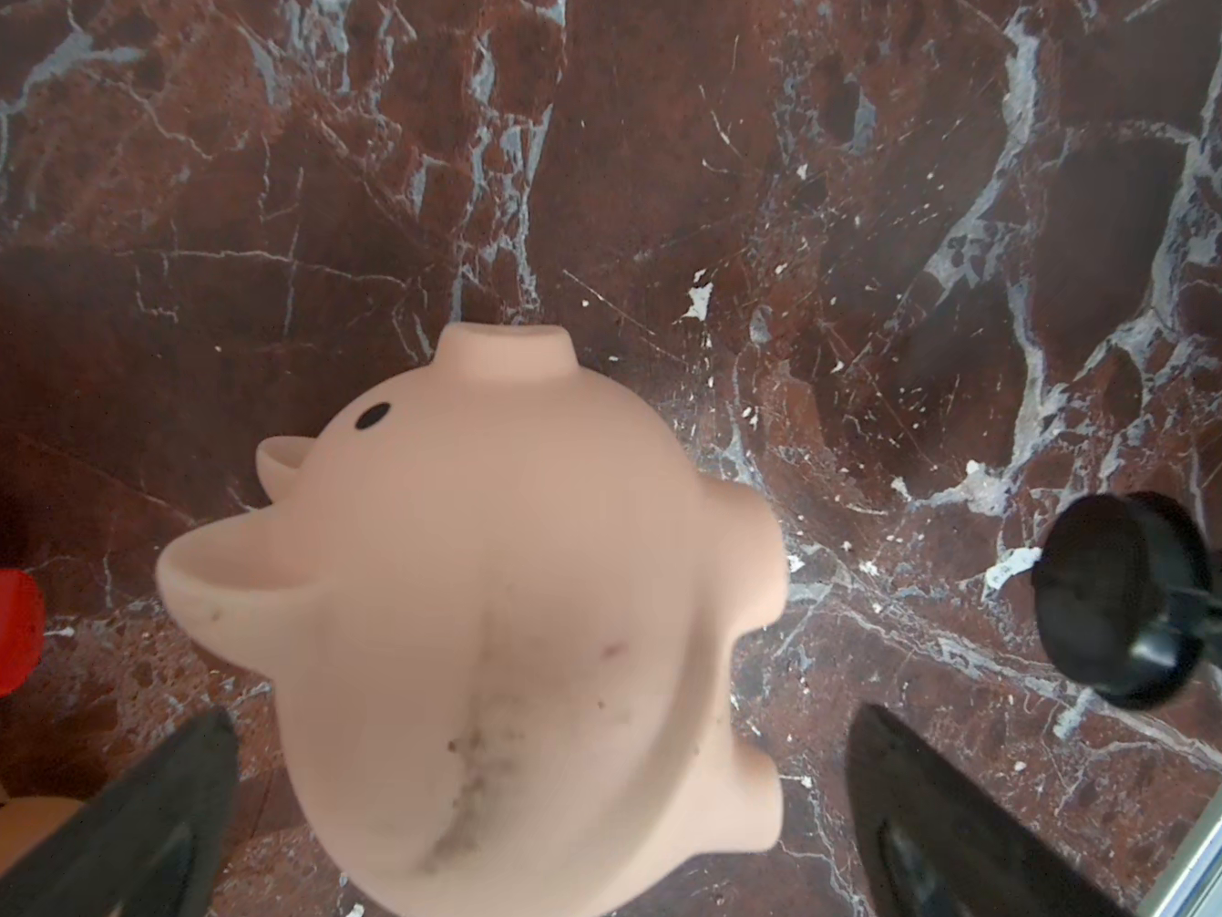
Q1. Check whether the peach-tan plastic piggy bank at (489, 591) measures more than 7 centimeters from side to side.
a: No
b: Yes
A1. b: Yes

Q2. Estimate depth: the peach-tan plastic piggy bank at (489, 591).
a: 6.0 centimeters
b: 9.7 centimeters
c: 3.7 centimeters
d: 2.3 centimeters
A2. b: 9.7 centimeters

